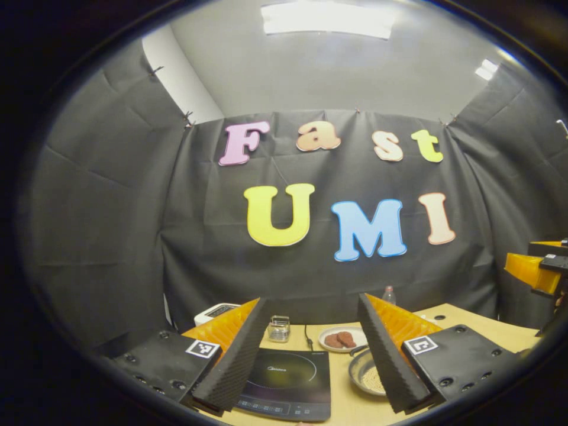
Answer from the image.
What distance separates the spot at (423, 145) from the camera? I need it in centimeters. Somewhere near 97.0 cm.
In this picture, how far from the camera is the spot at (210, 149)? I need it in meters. Roughly 1.139 m from the viewpoint.
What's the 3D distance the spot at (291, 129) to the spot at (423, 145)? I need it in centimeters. ~93.0 cm
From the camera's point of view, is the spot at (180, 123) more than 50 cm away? yes
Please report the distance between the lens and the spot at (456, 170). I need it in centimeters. It's about 87.6 cm away.
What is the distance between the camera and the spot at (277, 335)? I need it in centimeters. Estimated at 64.8 cm.
